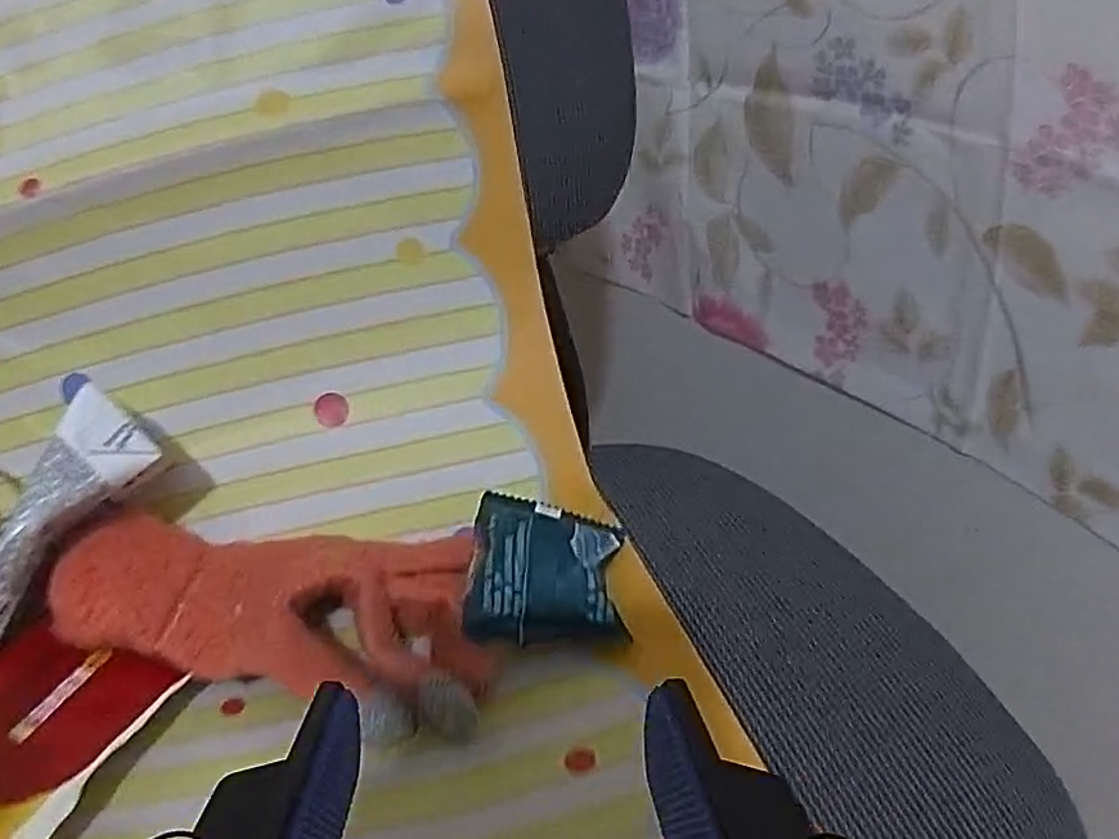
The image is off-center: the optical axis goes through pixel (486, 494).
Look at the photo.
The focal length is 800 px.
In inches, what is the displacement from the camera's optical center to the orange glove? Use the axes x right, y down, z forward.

(-3.7, 1.4, 10.8)

